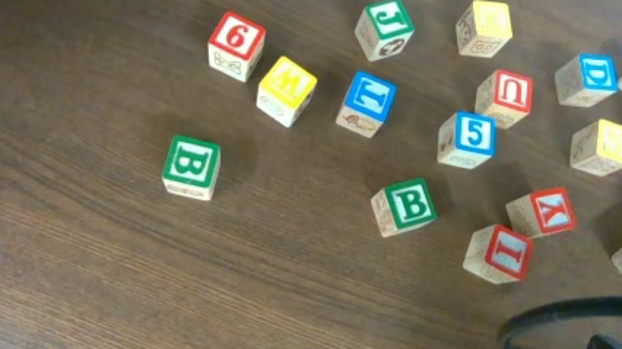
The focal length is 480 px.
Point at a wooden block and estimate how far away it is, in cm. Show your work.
Position in the image: (497, 259)
Edges: (470, 245), (528, 264)
Size in the image = sqrt((528 - 470)**2 + (264 - 245)**2) = 61 px
Real size ~ 4.0 cm
Depth = focal length * real size / size in the image = 480 * 4.0 / 61 = 31.5 cm
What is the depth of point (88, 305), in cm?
29.6
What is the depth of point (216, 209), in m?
0.325
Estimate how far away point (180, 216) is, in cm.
31.9
